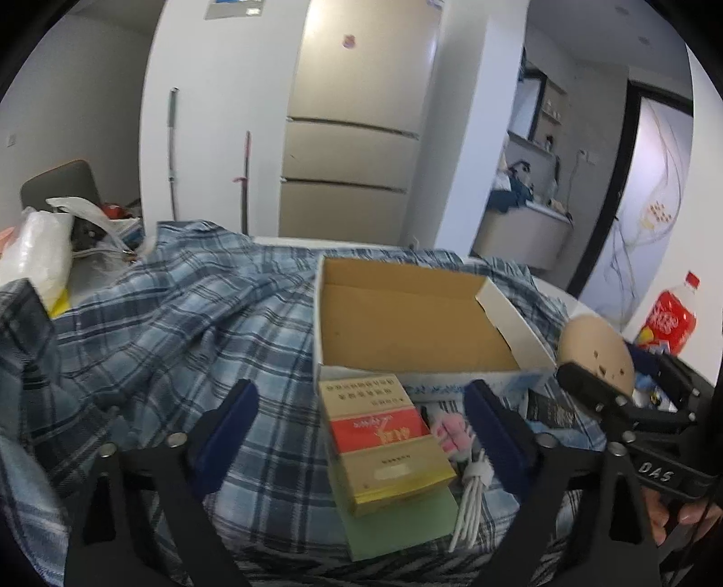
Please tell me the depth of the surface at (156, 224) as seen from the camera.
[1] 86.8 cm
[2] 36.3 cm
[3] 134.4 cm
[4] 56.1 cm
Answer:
[3] 134.4 cm
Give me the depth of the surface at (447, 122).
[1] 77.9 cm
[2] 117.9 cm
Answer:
[2] 117.9 cm
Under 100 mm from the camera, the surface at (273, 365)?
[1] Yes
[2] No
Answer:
[2] No
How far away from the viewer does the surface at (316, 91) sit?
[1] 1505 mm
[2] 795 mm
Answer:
[2] 795 mm
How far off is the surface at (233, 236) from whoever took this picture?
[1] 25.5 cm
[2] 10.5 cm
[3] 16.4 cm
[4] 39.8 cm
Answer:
[4] 39.8 cm
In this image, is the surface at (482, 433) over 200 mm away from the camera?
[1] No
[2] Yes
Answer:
[1] No
